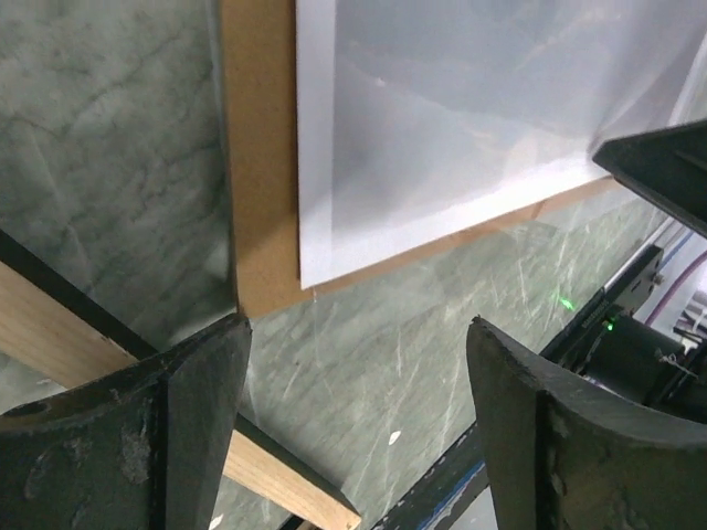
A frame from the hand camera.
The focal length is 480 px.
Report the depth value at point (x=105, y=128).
11.2cm
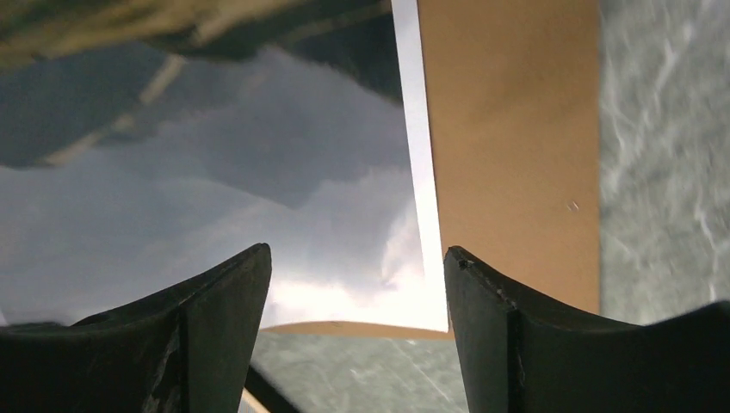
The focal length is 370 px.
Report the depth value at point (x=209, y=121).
24.9cm
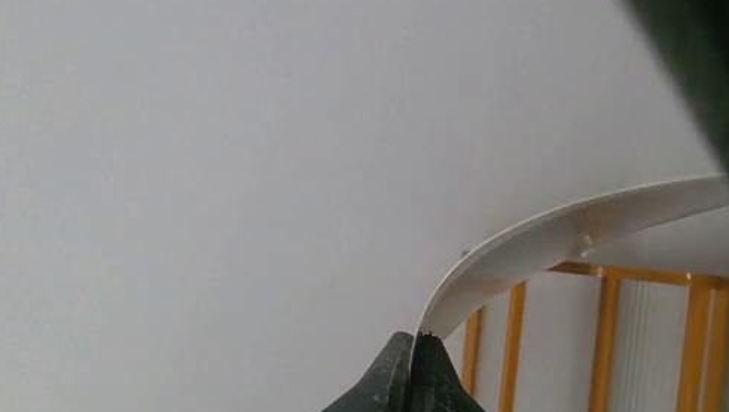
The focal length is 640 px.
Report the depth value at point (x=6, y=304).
54.5cm
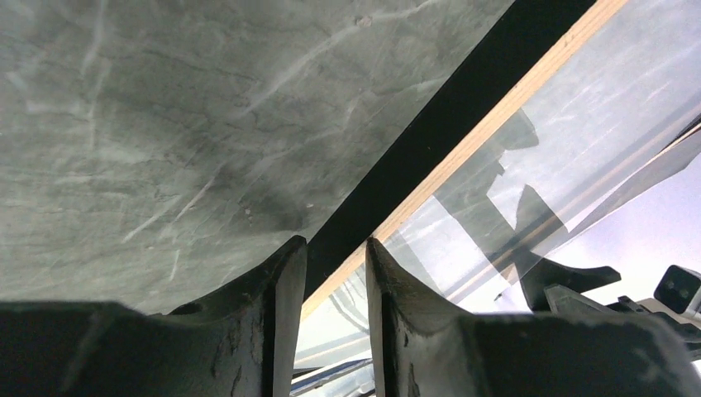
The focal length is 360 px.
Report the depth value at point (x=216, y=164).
10.4cm
